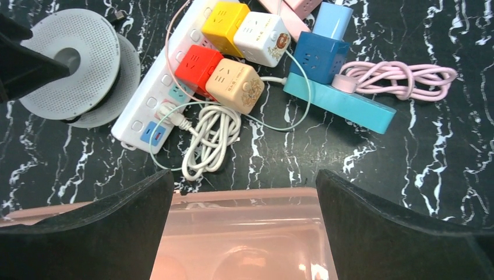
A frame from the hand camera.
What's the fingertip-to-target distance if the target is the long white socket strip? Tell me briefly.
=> 290 mm in a straight line.
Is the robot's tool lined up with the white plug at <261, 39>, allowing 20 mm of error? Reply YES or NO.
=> NO
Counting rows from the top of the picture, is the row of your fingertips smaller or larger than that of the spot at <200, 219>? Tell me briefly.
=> The row number is smaller for the fingertips.
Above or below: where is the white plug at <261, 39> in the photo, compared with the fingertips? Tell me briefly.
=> The white plug at <261, 39> appears above the fingertips in the photo.
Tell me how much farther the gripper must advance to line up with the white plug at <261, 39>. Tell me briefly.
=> 249 mm more.
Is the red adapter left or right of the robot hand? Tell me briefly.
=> Left, as far as I can tell.
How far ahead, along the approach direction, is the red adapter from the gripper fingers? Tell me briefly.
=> Still 253 mm.
